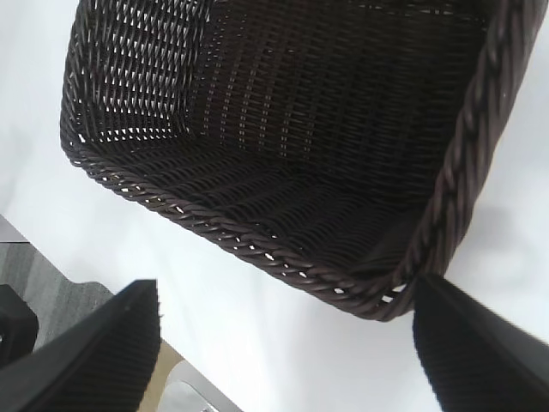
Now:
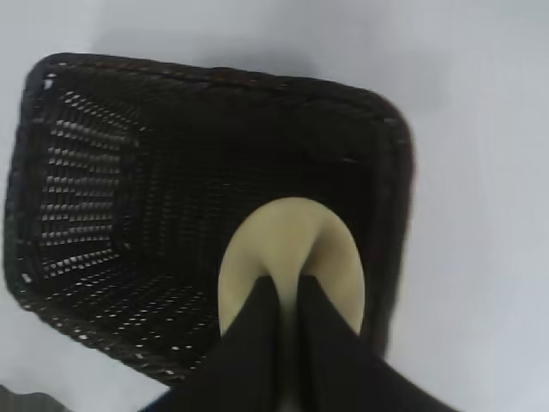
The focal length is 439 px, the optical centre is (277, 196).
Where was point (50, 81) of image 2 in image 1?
out of view
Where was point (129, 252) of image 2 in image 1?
[189, 136]
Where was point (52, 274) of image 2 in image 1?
[108, 139]
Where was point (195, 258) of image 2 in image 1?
[258, 142]
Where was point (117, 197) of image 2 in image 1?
[181, 75]
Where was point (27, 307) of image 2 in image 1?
[77, 163]
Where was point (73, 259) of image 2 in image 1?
[131, 130]
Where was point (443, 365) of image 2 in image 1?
out of view
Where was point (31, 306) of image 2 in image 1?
[81, 162]
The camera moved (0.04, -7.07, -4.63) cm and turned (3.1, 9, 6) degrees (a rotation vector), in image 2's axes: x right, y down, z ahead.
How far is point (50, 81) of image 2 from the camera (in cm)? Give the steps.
Match in image 1: out of view, so can't triangulate
Depth by eye ≈ 34.5 cm
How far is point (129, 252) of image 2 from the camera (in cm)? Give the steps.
Match in image 1: (189, 136)
Lens distortion: small
Without the rotation = (189, 136) rotated by (-3.1, -9, -6) degrees = (110, 171)
Disparity in y = 171 − 252 = -81 px
Pixels from centre = 171 − 196 = -25 px
Depth = (focal length × move down − pixels from centre × move ahead) ÷ disparity = (439 × (-7.07) − (-25) × (-4.63)) ÷ (-81) = (-3103.73 − 115.75) ÷ (-81) = -3219.48 ÷ (-81) = 39.7 cm
